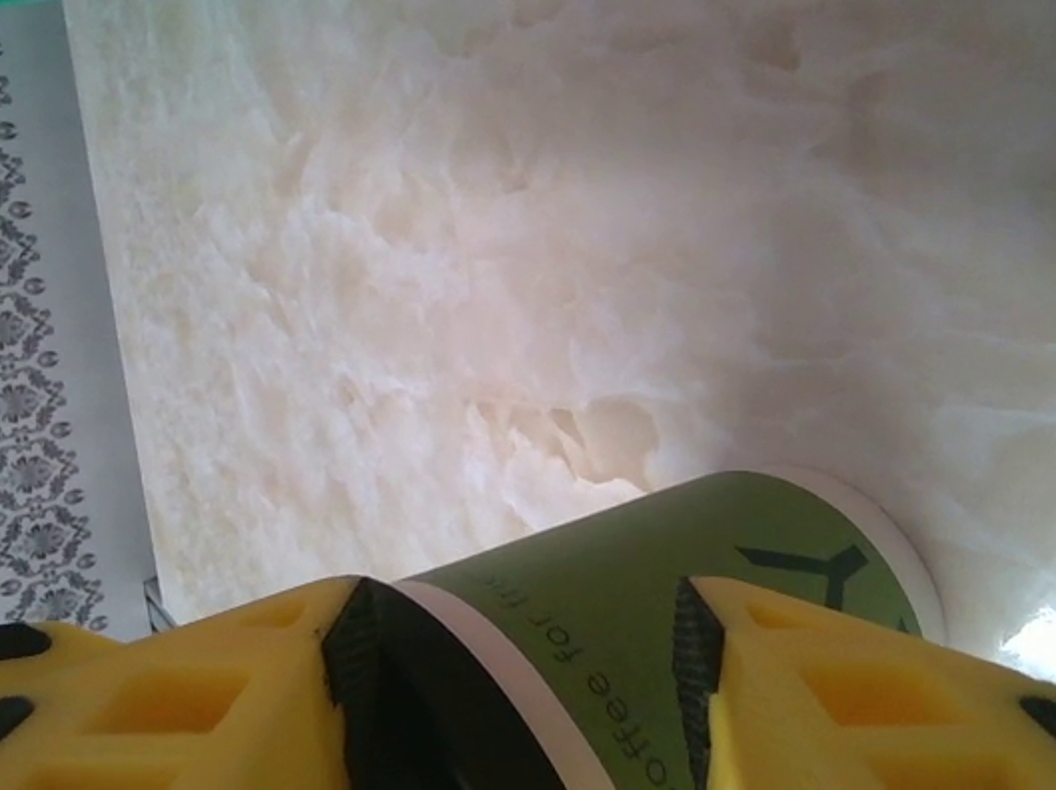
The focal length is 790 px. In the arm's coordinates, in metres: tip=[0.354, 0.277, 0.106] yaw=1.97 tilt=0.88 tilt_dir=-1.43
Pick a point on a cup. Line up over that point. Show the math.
Cup: pixel (635, 581)
Going straight down, the gripper lands at: (900, 418)
Error right in the image ≈ -0.007 m
Error up in the image ≈ -0.010 m
Image right, in the arm's axes = (cos(yaw), sin(yaw)) = (cos(1.97), sin(1.97)) = (-0.389, 0.921)
Image up, in the arm's axes = (-sin(yaw), cos(yaw)) = (-0.921, -0.389)
Move = error right × image right + error up × image up = -0.007 × (-0.389, 0.921) + (-0.010) × (-0.921, -0.389) = (0.012, -0.003) m
Target = tip + move = (0.354, 0.277) + (0.012, -0.003) = (0.366, 0.274) m
Length of the move = √(0.012² + (-0.003)²) = 0.012 m
Lined up to begin with (within 0.02 m)? 0.012 < 0.02, so yes
